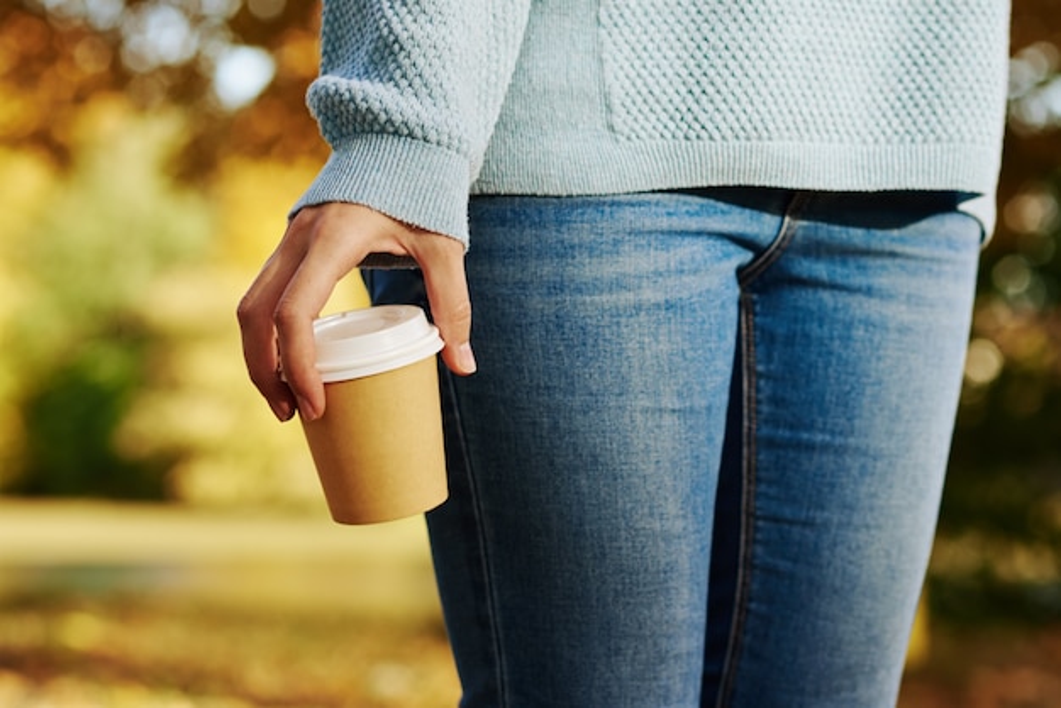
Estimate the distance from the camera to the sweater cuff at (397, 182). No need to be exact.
83cm.
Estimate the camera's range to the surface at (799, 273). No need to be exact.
94cm.
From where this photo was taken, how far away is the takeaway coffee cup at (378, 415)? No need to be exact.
87cm.
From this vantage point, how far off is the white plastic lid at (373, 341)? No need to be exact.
85cm.
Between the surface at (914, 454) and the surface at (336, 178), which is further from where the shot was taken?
The surface at (914, 454).
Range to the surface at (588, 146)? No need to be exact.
89cm.
